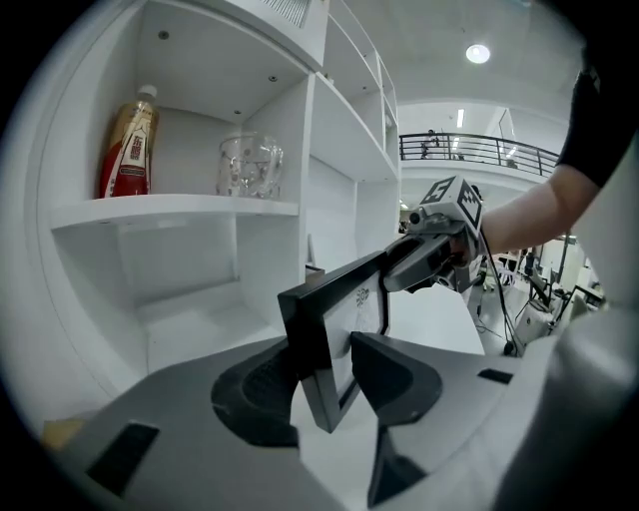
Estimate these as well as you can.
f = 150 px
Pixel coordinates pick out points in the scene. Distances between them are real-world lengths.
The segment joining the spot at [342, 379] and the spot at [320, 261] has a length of fifty-four centimetres.
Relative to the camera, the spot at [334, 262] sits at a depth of seventy-two centimetres.
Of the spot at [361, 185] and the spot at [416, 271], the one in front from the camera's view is the spot at [416, 271].
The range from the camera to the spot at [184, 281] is twenty-seven centimetres.
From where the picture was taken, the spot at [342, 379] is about ten centimetres away.
